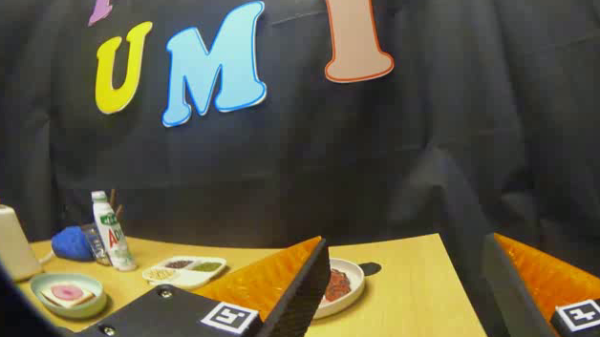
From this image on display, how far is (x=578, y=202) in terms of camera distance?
390 mm

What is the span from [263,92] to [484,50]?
49.6 cm

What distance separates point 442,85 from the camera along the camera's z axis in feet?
1.88

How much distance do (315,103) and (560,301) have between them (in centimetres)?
64.2

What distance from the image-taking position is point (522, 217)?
0.51 metres

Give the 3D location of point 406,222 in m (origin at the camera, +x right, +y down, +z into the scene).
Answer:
(0.227, 0.144, 0.660)

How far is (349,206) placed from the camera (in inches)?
27.20

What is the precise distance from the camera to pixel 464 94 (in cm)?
54.7

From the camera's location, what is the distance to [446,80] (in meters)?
0.56

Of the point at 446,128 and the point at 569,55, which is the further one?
the point at 446,128

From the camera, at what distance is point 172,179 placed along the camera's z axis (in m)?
0.81

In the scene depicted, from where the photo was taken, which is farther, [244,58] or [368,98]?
[244,58]

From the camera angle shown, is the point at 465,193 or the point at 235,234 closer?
the point at 465,193

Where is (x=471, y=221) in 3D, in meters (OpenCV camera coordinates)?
(0.348, 0.141, 0.583)

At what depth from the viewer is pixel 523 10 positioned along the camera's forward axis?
0.41 metres

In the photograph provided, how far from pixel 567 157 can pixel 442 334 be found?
413 mm

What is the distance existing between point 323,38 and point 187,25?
1.407 ft

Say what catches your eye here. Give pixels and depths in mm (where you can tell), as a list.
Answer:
- toaster (5, 239)
- square black-and-white marker tag (230, 317): 86 mm
- green plate (47, 284)
